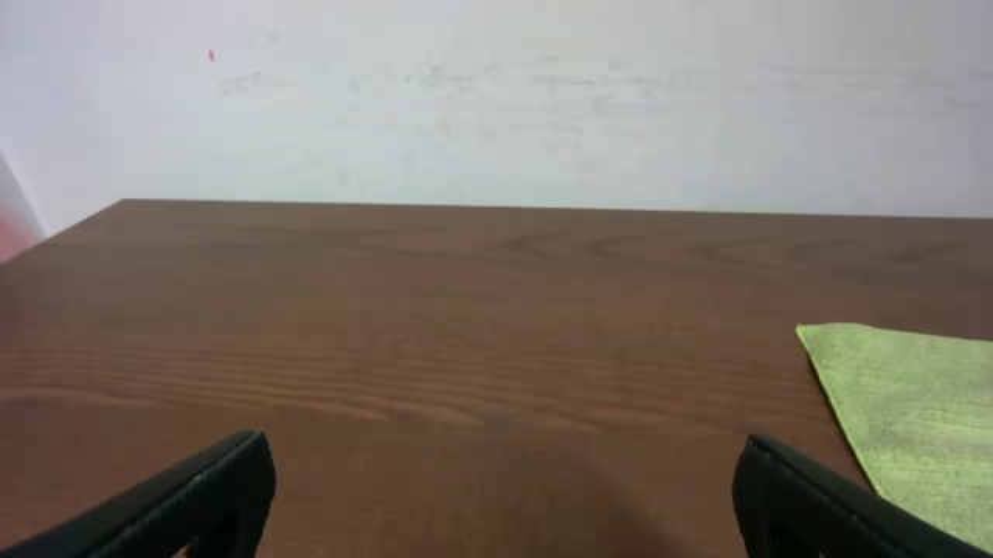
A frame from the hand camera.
quick check: the cloth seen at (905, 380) left or right of the tool tip
A) right
B) left
Answer: A
Ignoring left-right and up-down, how far ahead of the fingers along the tool axis is the cloth?
A) 0.143 metres
B) 0.214 metres
C) 0.096 metres
Answer: B
